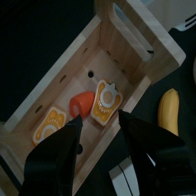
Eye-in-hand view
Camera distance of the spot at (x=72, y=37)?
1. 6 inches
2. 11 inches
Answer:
2
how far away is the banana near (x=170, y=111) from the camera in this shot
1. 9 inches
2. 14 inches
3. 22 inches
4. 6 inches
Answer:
1
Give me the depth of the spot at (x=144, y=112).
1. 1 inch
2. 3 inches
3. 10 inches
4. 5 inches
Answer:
3
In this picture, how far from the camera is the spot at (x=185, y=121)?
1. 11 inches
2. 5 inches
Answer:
1
